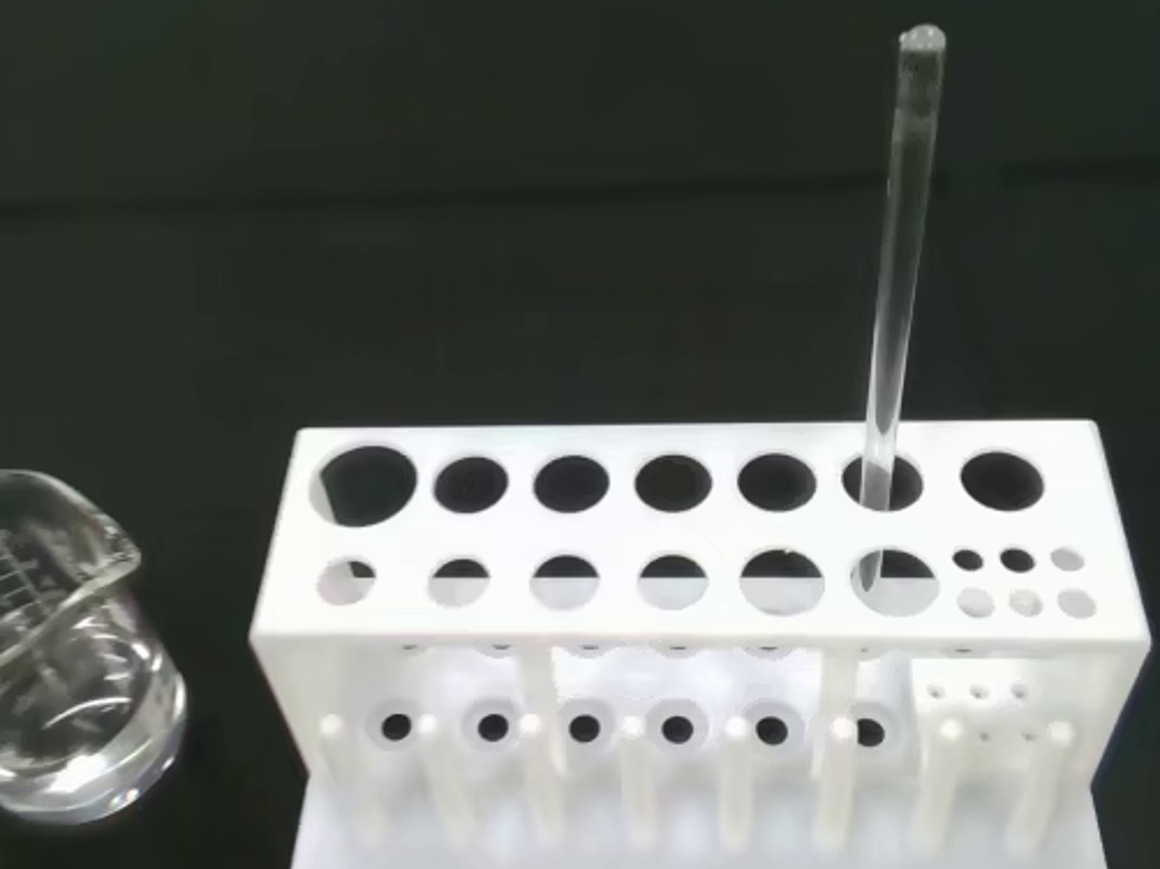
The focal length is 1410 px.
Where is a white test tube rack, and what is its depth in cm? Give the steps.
Location: (699, 636)
Edge pixels: (259, 662), (1144, 662)
Size in pixels = 1144 - 259 = 885 px
True size ≈ 22.7 cm
Distance from the camera = focal length × true size / size in pixels = 1410 × 22.7 / 885 = 36.2 cm
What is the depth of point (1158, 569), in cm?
46.1
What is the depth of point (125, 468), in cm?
52.7
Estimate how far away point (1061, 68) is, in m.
0.636
